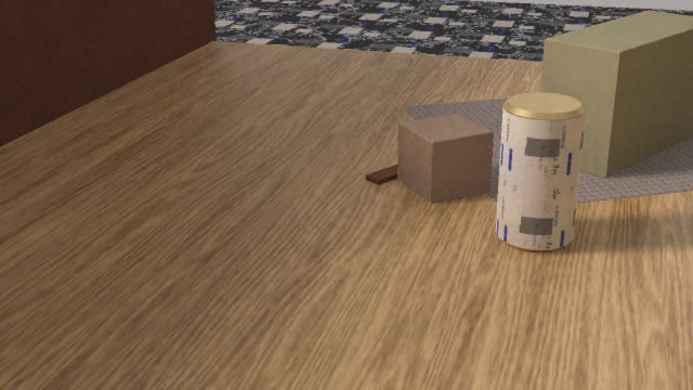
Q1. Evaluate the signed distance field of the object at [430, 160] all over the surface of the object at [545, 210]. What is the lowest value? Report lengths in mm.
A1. 70 mm

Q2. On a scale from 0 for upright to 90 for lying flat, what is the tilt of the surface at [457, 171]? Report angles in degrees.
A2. 0 degrees

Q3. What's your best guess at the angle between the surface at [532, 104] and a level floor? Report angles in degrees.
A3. 0 degrees

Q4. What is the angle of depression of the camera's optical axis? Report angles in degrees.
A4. 23 degrees

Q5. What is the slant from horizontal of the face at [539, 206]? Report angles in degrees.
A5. 90 degrees

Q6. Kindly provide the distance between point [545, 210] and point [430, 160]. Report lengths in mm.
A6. 139 mm

